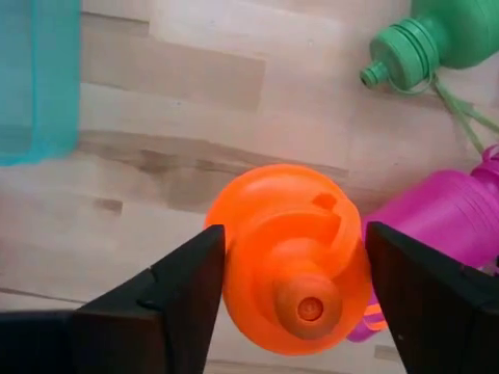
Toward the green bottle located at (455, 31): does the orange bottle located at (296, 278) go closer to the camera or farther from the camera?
Farther.
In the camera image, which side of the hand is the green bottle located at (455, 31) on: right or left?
Right.
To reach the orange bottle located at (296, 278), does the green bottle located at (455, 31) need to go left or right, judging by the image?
Left.
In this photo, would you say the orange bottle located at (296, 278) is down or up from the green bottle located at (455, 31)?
Down.
